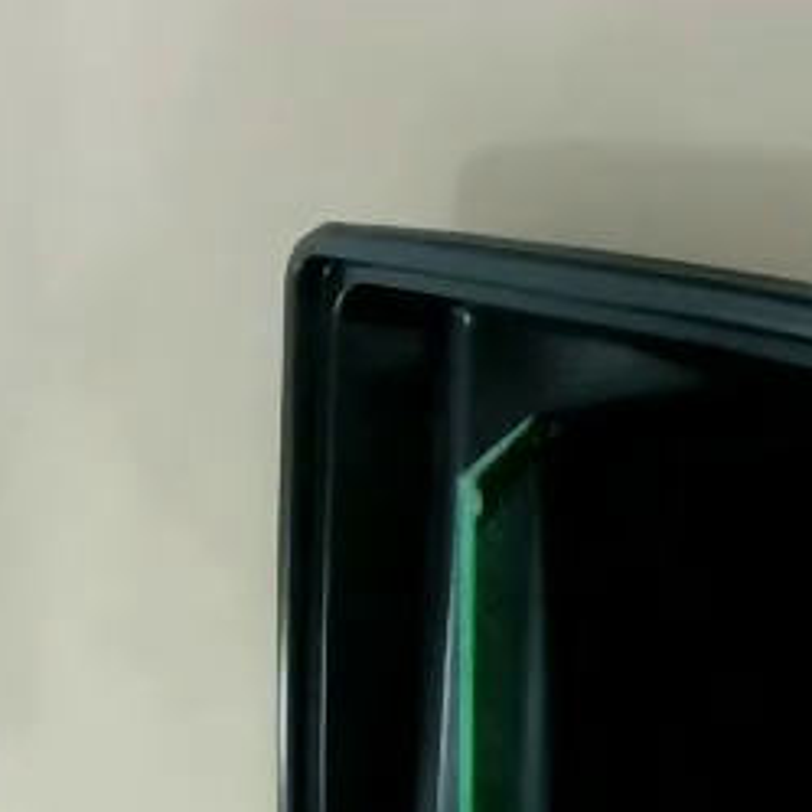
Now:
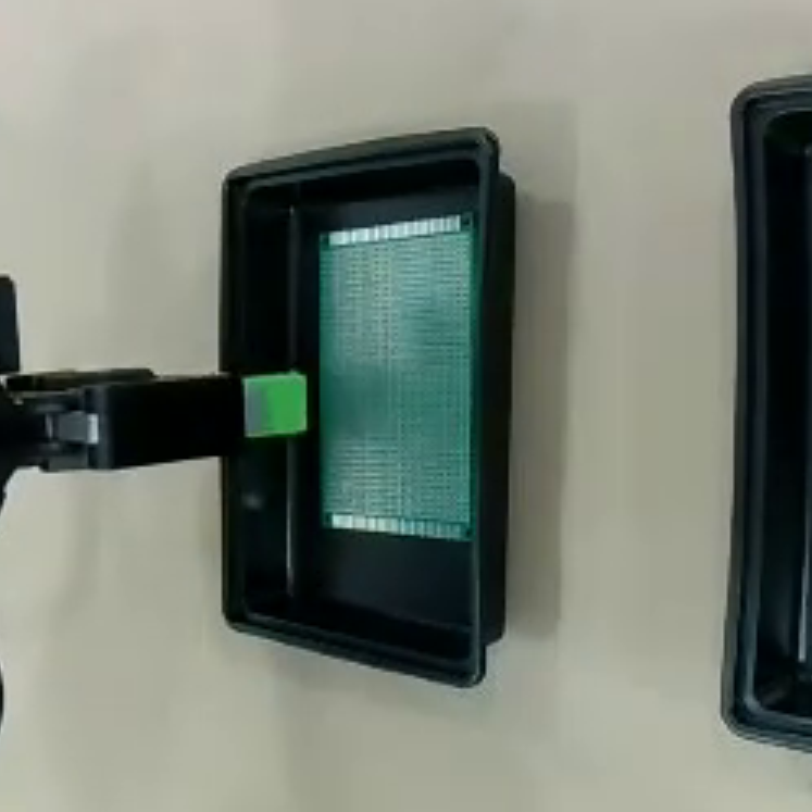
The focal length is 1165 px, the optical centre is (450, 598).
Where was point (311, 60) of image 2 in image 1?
out of view
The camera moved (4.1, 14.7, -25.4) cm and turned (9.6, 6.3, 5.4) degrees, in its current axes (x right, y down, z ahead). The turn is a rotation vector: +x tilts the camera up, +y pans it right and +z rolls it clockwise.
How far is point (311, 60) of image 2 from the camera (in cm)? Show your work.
In image 1: out of view, so can't triangulate
Estimated depth: about 44.9 cm
